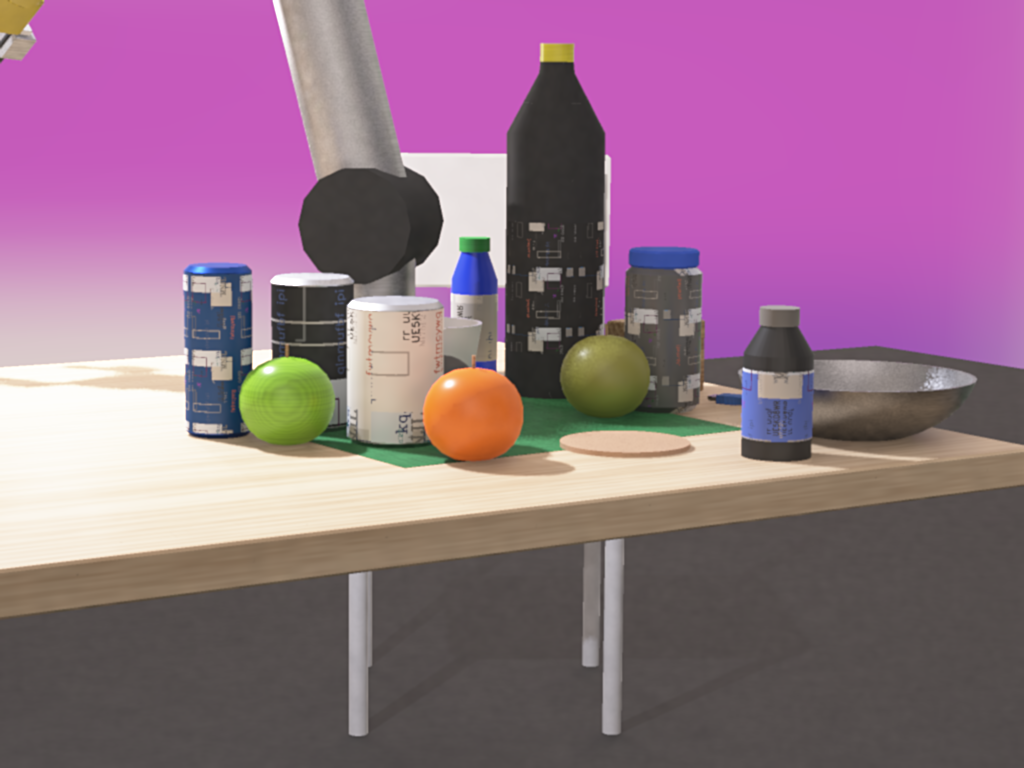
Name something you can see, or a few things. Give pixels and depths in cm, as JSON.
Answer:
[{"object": "bottle", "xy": [777, 389], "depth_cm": 161.0}, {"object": "plug", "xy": [726, 399], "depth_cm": 189.7}]

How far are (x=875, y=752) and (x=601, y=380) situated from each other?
157.4 cm

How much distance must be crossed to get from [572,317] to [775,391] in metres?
0.342

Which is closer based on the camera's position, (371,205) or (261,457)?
(261,457)

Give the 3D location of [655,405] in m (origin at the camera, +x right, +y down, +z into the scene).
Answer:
(0.121, 0.018, 1.838)

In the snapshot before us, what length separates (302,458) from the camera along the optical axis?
5.291ft

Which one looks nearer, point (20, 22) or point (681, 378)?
point (681, 378)

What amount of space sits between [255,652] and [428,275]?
2.361 ft

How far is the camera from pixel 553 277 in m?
1.907

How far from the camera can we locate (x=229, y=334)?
1.682m

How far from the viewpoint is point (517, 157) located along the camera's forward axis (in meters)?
1.909

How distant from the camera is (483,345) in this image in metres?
2.056

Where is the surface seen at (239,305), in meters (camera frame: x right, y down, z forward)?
(-0.211, -0.061, 1.684)

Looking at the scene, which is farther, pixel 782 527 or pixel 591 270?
pixel 782 527

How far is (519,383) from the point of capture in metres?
1.933

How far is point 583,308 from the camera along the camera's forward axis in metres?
1.919

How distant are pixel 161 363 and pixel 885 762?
145.1 cm

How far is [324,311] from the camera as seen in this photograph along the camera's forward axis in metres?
1.712
